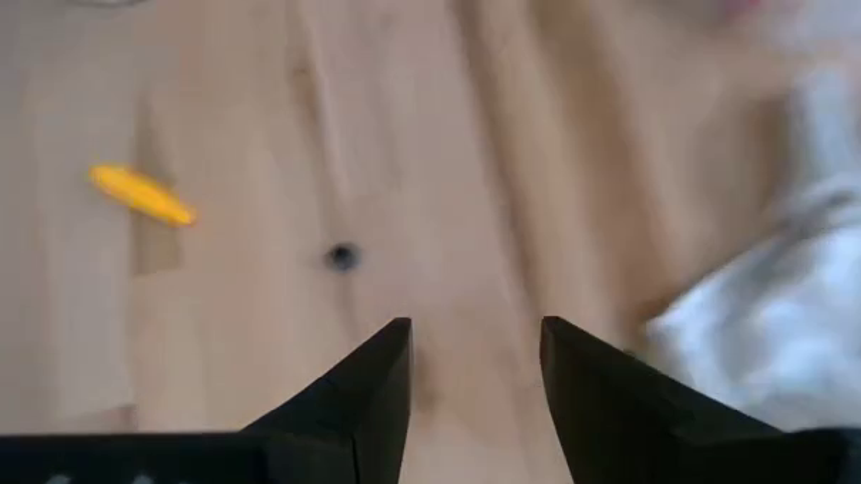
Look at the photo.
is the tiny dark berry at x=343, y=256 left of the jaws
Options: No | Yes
Yes
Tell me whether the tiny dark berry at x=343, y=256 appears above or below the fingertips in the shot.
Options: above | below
above
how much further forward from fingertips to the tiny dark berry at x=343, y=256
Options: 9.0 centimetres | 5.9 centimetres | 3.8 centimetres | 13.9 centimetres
13.9 centimetres
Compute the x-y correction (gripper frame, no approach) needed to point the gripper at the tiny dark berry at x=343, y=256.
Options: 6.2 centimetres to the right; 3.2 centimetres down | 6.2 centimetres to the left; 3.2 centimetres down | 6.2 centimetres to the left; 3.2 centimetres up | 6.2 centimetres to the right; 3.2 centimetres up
6.2 centimetres to the left; 3.2 centimetres down
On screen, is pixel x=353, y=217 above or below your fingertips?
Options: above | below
above
